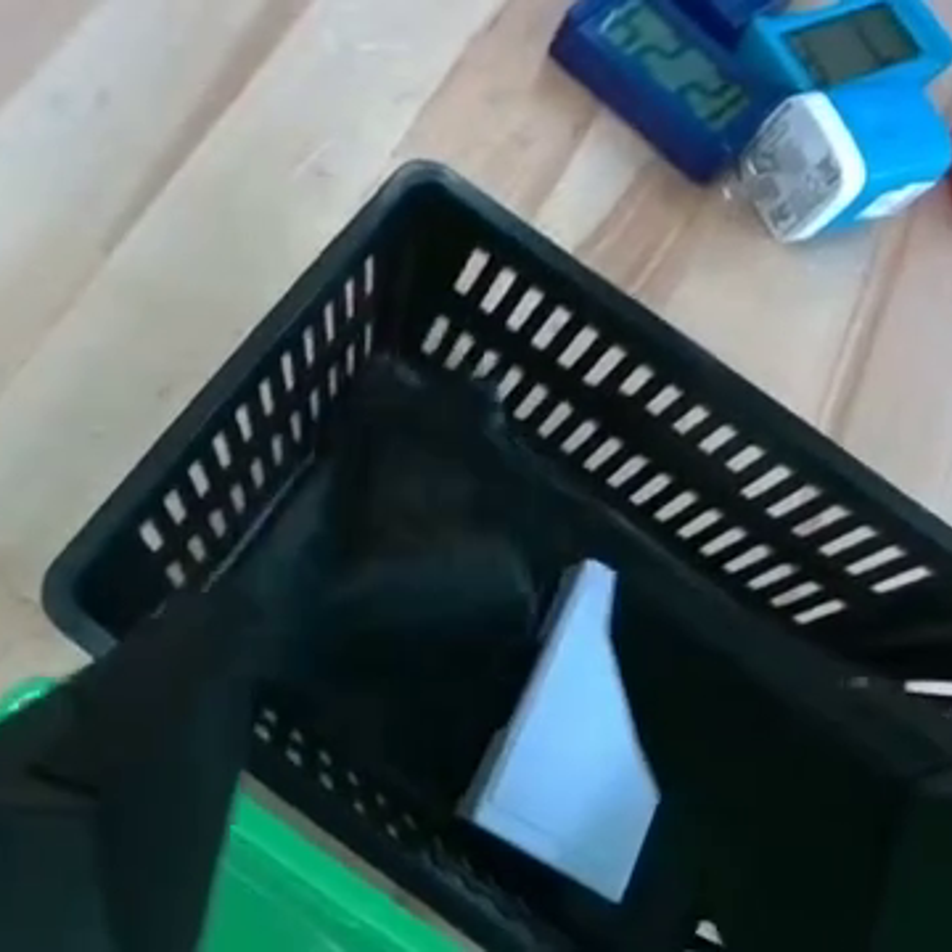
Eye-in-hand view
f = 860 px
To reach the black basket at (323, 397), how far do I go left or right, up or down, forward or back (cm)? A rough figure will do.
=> 2 centimetres to the left; 0 centimetres up; 9 centimetres forward.
